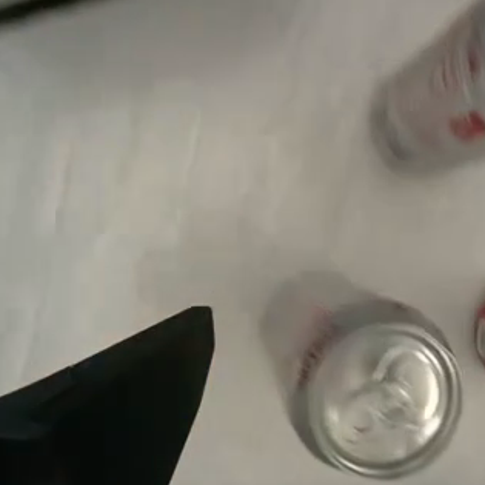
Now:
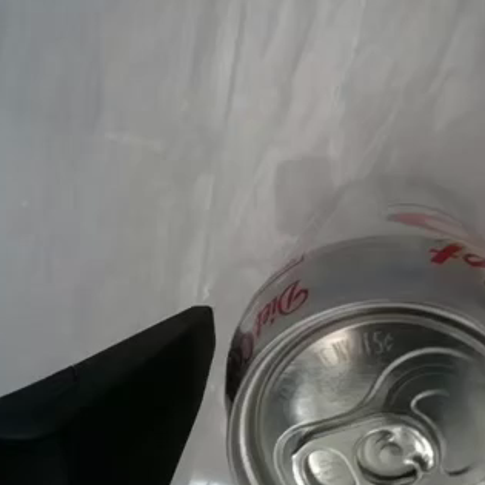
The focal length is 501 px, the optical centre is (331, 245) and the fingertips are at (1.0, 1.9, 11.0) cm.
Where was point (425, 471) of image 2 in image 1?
[407, 407]
